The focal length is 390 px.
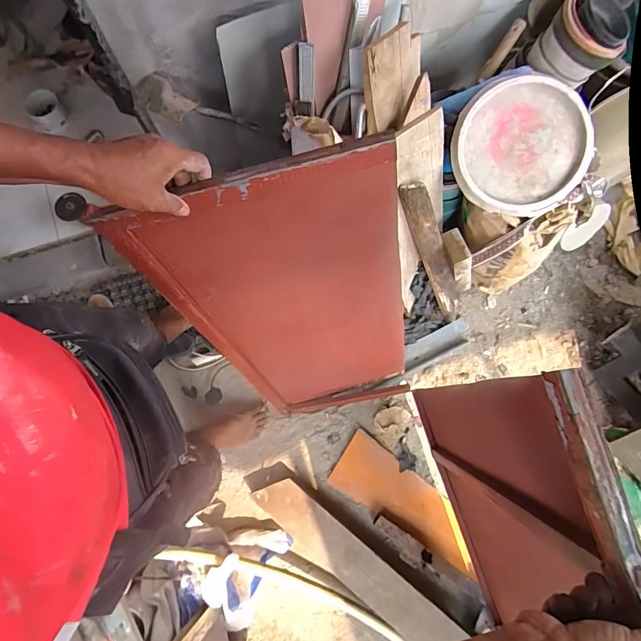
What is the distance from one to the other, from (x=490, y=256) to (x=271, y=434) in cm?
87.0

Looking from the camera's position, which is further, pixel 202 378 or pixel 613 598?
pixel 202 378

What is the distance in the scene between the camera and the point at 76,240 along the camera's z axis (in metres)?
1.321

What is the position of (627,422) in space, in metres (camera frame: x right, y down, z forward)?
(1.012, 0.337, 1.279)

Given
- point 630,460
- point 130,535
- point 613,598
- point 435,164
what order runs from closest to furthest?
1. point 613,598
2. point 130,535
3. point 435,164
4. point 630,460

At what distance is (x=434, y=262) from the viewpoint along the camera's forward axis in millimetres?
1141

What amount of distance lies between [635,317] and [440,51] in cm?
112.8

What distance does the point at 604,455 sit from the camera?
331 millimetres

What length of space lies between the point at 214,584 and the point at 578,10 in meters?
1.712

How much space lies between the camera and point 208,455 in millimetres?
806

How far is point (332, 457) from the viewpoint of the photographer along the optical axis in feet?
4.140

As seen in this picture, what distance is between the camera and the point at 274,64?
0.872 metres

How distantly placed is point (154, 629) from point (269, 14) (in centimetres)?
148.0

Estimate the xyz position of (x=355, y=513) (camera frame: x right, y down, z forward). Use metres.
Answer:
(0.108, 0.599, 1.206)

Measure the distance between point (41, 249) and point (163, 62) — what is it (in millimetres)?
810

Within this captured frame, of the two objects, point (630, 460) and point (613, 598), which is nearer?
point (613, 598)

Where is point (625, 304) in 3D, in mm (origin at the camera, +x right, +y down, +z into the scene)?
(1092, -58, 1391)

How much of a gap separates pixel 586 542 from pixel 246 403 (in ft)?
3.337

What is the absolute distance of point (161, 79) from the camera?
2.835ft

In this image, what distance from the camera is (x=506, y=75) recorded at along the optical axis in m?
0.957

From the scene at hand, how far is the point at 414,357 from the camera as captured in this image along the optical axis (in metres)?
1.326

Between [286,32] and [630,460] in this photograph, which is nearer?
[286,32]

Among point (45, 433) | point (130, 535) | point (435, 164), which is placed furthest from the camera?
point (435, 164)
